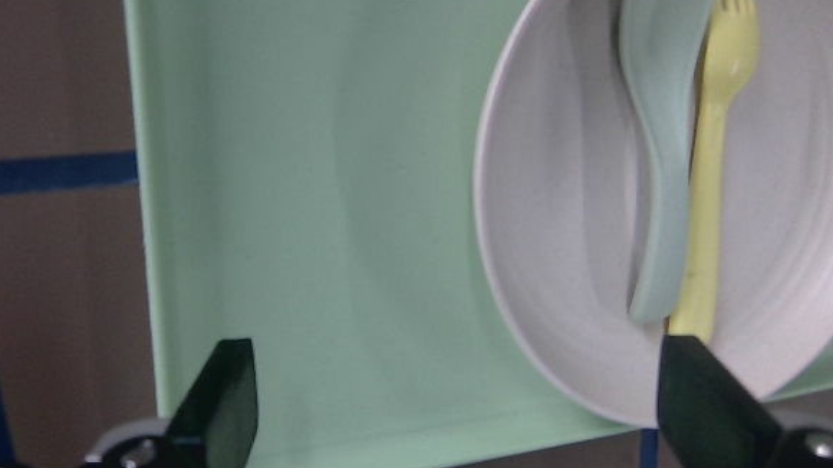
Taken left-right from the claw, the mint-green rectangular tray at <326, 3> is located 3.7 cm to the left.
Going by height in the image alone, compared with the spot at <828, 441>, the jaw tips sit higher.
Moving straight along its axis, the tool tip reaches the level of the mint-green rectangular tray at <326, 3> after 6.0 cm.
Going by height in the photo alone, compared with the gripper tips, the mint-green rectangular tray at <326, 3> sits higher.
